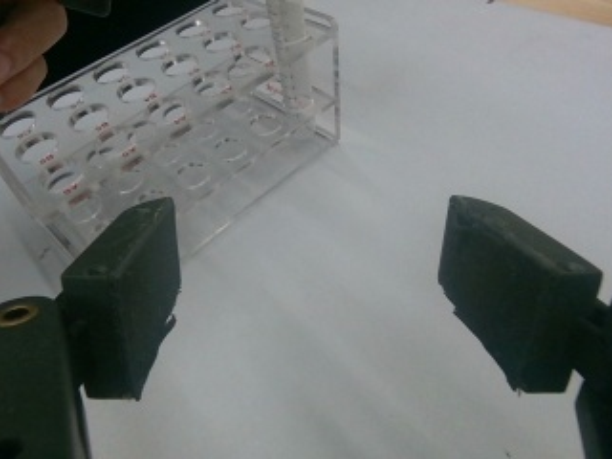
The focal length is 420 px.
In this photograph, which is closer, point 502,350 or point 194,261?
point 502,350

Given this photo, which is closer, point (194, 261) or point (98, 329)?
point (98, 329)

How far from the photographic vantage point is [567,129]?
238 mm

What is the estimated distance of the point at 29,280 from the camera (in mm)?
208

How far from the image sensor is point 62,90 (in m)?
0.186

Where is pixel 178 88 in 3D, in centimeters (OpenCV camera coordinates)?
(-5.5, -6.1, 17.7)

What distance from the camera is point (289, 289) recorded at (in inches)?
7.53

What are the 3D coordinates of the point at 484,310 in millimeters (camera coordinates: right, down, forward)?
(37, 17, 89)

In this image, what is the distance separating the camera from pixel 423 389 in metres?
0.160

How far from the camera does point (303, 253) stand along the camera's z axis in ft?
0.666

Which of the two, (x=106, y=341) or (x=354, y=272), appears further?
(x=354, y=272)

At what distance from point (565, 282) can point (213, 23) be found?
0.659 ft

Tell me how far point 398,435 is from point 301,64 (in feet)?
0.539

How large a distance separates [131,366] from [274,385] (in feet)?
0.339

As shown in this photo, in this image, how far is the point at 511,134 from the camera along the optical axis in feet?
0.787

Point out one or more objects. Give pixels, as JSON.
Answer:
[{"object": "clear rack", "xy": [153, 134]}]

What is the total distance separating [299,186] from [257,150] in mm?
34

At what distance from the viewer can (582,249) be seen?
190 mm
